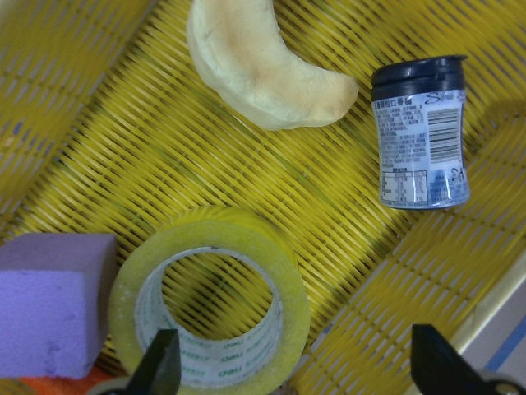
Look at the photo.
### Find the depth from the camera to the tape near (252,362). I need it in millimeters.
Looks like 231 mm.

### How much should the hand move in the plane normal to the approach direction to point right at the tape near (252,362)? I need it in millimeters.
The in-plane displacement from the gripper axis to the tape near (252,362) amounts to 20 mm to the left and 48 mm down.

